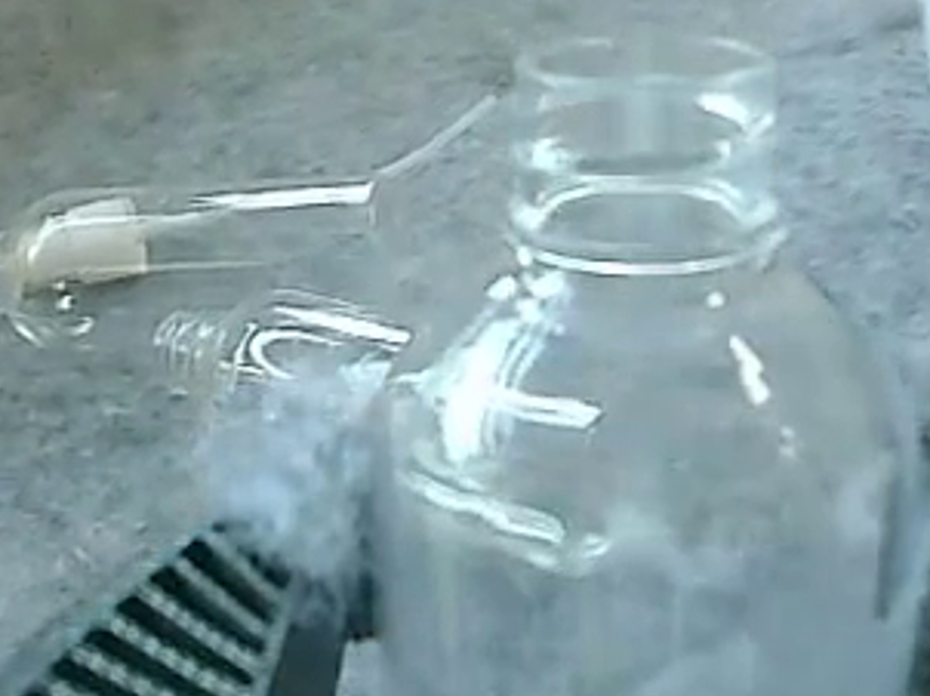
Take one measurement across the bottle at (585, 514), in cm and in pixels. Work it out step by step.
True size ≈ 4.2 cm
Edge pixels: (377, 514), (916, 514)
Size in pixels = 916 - 377 = 539 px
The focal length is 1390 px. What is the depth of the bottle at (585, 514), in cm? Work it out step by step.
Distance from the camera = focal length · true size / size in pixels = 1390 · 4.2 / 539 = 10.8 cm
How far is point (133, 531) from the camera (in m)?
0.296
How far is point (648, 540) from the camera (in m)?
0.105
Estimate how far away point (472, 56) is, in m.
0.464
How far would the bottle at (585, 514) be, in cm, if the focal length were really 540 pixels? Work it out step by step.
Distance from the camera = focal length · true size / size in pixels = 540 · 4.2 / 539 = 4.2 cm
